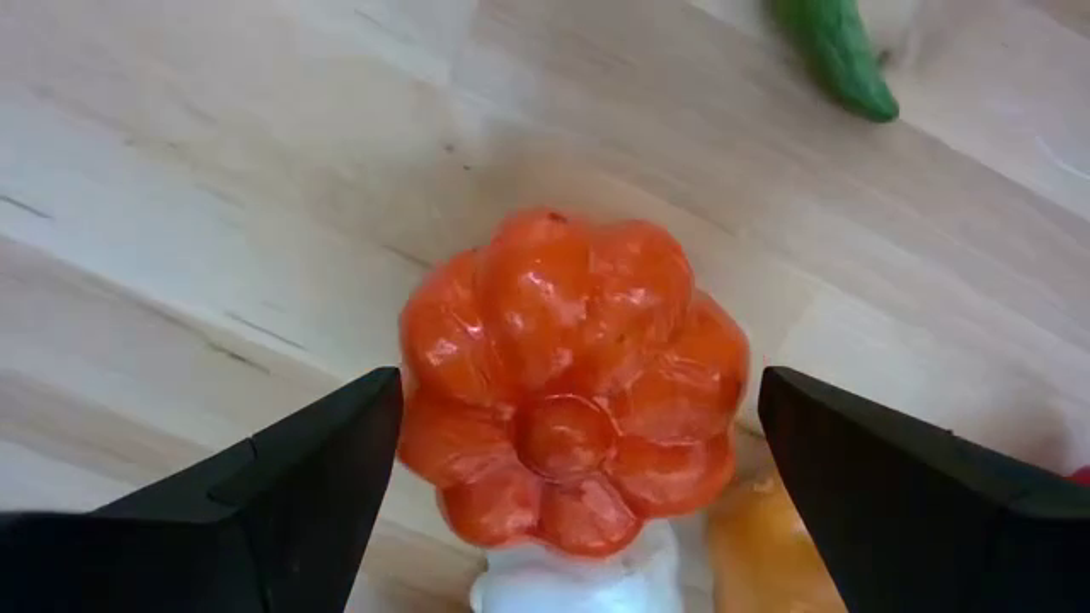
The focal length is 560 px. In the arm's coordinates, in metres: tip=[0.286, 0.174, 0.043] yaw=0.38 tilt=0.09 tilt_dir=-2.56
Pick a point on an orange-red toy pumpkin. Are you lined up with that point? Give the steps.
Orange-red toy pumpkin: at (571, 401)
Where the gripper would land: (595, 396)
Error right in the picture ~ -0.005 m
Error up in the picture ~ 0.004 m
Picture right, in the arm's axes = (cos(yaw), sin(yaw)) = (cos(0.38), sin(0.38)) = (0.929, 0.371)
Picture up, in the arm's axes = (-sin(yaw), cos(yaw)) = (-0.371, 0.929)
Move = error right * picture right + error up * picture up = -0.005 * (0.929, 0.371) + 0.004 * (-0.371, 0.929) = (-0.006, 0.002) m
Target = tip + move = (0.286, 0.174) + (-0.006, 0.002) = (0.280, 0.176) m
Length of the move = sqrt((-0.006)**2 + 0.002**2) = 0.006 m
Lined up (within 0.02 m)? 0.006 < 0.02, so yes
